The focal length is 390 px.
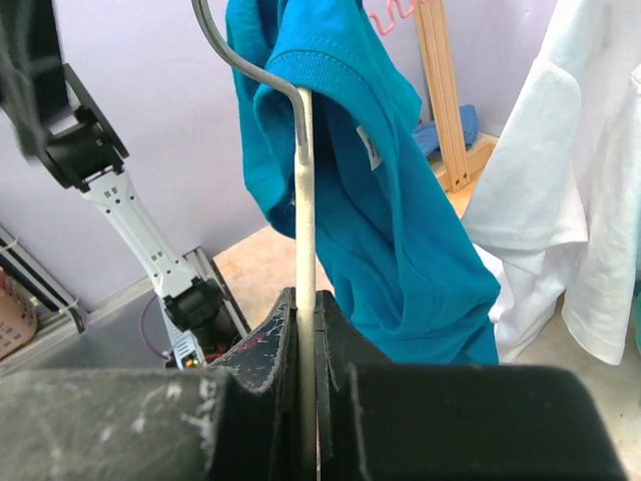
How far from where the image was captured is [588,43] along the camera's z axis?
0.803 feet

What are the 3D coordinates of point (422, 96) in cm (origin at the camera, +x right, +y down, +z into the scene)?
(26.8, -38.7, 102.9)

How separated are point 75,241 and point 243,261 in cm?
34.2

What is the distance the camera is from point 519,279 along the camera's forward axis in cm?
42.4

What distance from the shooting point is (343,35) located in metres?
0.157

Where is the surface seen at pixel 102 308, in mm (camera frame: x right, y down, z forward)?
(-487, 144, 871)

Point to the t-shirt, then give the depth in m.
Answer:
(350, 179), 0.190 m

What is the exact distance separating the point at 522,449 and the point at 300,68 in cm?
14.2

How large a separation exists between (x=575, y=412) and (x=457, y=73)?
42.18 inches

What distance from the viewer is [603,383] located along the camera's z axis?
0.462 m

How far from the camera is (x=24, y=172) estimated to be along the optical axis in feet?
2.295

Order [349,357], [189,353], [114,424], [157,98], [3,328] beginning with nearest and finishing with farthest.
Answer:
1. [114,424]
2. [349,357]
3. [189,353]
4. [157,98]
5. [3,328]

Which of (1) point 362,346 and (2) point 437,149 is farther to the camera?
(2) point 437,149

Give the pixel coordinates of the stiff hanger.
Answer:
[302,199]

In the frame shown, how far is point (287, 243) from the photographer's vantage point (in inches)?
33.72

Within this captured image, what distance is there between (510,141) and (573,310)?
17.6cm

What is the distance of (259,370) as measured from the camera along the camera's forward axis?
7.5cm

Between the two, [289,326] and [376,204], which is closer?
[289,326]

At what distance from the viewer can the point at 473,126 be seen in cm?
91.8
